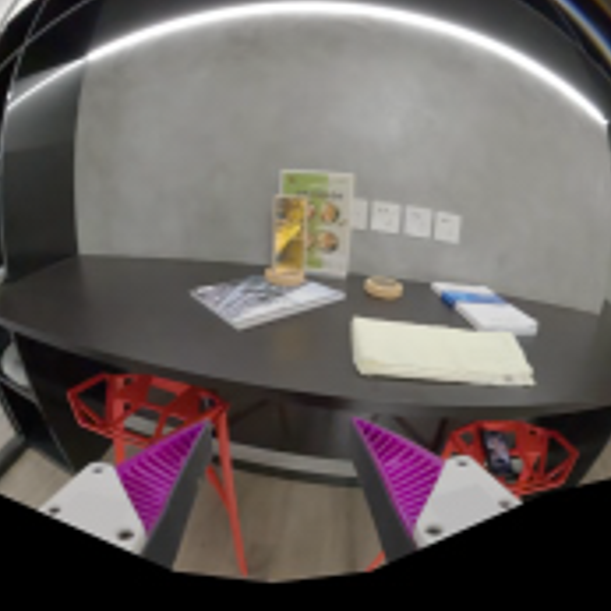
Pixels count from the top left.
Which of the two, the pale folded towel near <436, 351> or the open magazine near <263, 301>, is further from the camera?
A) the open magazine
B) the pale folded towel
A)

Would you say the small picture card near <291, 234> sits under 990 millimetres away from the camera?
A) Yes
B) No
A)

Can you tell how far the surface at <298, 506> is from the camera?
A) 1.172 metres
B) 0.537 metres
A)

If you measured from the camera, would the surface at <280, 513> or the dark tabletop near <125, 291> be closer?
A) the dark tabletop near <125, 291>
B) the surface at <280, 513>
A)

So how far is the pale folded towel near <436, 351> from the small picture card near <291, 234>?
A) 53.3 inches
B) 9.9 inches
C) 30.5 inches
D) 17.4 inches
D)

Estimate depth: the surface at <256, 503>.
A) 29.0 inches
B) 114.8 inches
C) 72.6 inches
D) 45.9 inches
D)

